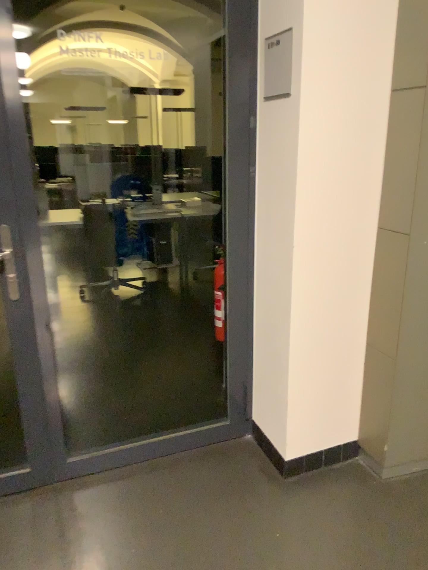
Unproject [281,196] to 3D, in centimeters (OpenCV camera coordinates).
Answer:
(26, -32, 183)

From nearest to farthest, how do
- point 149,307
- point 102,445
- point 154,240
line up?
1. point 102,445
2. point 149,307
3. point 154,240

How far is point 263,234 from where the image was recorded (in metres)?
1.99

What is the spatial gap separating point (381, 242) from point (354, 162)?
0.33 metres

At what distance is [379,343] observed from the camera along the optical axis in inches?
76.5

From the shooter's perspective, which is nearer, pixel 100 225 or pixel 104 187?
pixel 100 225

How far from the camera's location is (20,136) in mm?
1702

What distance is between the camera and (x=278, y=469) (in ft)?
6.81

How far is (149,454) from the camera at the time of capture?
7.12ft

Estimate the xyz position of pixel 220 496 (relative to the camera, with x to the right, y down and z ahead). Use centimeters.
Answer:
(3, 91, 196)

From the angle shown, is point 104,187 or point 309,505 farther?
point 104,187

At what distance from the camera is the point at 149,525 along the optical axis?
71.5 inches

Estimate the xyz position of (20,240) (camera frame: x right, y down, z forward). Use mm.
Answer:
(-723, -143, 1764)

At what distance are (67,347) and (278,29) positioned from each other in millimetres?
2539

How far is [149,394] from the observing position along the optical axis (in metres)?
2.76

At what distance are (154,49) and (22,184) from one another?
70 centimetres

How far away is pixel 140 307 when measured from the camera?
161 inches

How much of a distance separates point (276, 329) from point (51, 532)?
117cm

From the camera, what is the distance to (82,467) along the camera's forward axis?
2.08m

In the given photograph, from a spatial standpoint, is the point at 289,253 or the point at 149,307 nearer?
the point at 289,253

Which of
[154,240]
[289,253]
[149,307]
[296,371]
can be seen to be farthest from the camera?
[154,240]

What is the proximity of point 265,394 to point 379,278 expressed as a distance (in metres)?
0.74

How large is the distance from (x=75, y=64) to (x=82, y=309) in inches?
106
